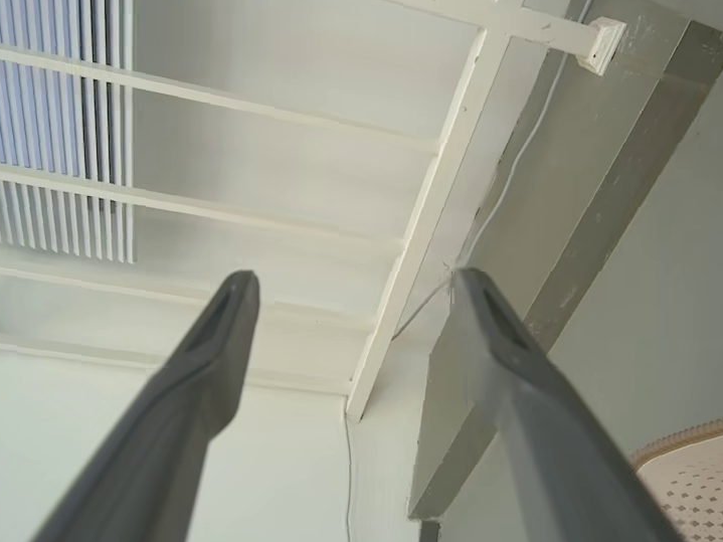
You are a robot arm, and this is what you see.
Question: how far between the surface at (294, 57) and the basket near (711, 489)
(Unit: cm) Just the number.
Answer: 86.1

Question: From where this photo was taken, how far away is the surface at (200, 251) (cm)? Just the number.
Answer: 110.8

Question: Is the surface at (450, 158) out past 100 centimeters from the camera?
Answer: No

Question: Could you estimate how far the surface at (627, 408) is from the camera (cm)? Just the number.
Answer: 65.6

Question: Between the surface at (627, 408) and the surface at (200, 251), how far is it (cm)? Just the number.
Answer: 87.0

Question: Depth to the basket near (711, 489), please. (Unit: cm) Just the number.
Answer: 43.7

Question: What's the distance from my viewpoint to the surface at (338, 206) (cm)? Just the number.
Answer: 108.5

